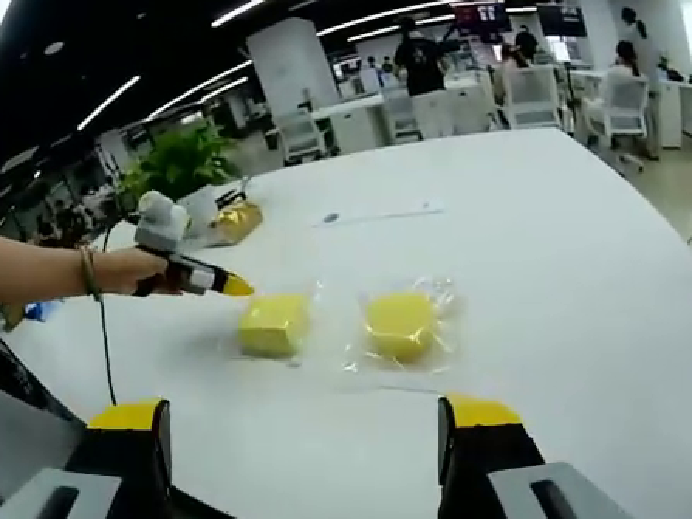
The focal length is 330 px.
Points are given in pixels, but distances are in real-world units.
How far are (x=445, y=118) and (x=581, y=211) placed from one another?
8.506 feet

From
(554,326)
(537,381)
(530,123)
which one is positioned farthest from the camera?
(530,123)

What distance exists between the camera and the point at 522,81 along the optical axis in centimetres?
210.0

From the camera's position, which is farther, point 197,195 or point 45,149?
point 45,149

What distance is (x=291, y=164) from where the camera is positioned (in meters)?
3.673

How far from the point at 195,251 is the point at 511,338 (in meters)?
0.760

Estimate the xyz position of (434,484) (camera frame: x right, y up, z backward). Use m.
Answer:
(0.078, -0.179, -0.212)

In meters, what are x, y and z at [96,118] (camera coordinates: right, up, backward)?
(-4.049, 2.398, -3.889)

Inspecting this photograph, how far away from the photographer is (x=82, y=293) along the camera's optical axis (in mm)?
311

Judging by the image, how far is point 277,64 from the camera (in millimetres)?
4773

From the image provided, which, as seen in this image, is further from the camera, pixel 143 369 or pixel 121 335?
pixel 121 335

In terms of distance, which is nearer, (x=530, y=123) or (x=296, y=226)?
(x=296, y=226)

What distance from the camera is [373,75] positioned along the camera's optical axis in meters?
5.163

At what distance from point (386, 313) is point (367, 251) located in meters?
0.215

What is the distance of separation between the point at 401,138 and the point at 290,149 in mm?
1290

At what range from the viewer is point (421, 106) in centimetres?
266.3

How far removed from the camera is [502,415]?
0.083m

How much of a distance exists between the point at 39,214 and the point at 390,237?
592.3cm

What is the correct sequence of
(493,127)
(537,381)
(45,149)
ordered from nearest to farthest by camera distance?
1. (537,381)
2. (493,127)
3. (45,149)

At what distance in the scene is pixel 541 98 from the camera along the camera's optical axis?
7.014 feet

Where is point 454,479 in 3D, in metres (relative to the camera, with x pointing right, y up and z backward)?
(0.032, -0.060, -0.073)

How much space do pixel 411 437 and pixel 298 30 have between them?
6054 mm

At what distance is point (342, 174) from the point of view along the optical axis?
1.010 m
